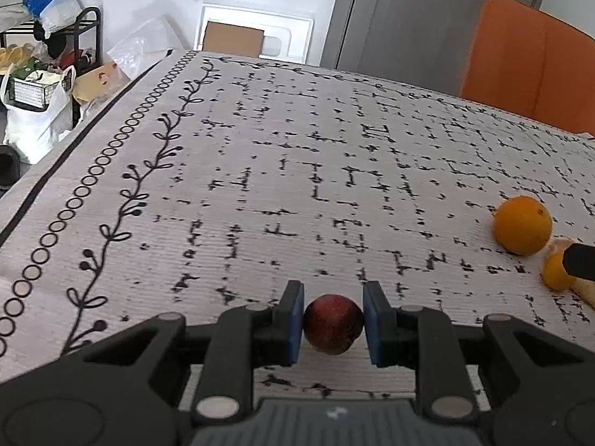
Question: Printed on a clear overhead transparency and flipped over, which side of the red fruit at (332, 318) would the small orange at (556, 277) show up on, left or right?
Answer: left

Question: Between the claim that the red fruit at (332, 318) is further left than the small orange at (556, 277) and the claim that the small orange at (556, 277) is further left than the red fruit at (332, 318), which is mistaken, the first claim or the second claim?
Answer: the second claim

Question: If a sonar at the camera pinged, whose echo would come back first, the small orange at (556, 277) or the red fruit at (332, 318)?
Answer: the red fruit

